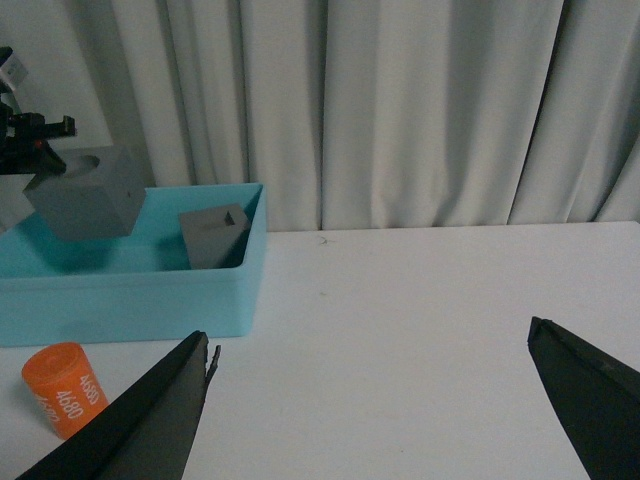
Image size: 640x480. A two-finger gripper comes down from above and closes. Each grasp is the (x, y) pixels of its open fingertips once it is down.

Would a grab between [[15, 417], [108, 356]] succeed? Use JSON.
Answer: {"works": true}

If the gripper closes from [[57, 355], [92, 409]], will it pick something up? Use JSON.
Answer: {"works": true}

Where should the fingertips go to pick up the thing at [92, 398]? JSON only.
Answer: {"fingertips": [[20, 408], [105, 363]]}

